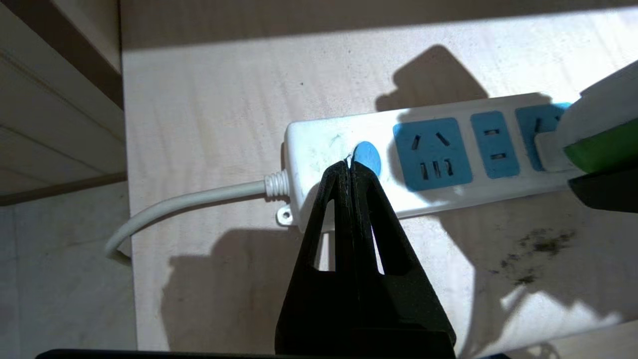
Of the pale tabletop at pixel column 199, row 100 and the power strip at pixel column 319, row 150, the camera is farther from the pale tabletop.
The picture puts the point at column 209, row 319 at a depth of 6.8 in.
The point at column 120, row 69 appears at a camera distance of 7.8 in.
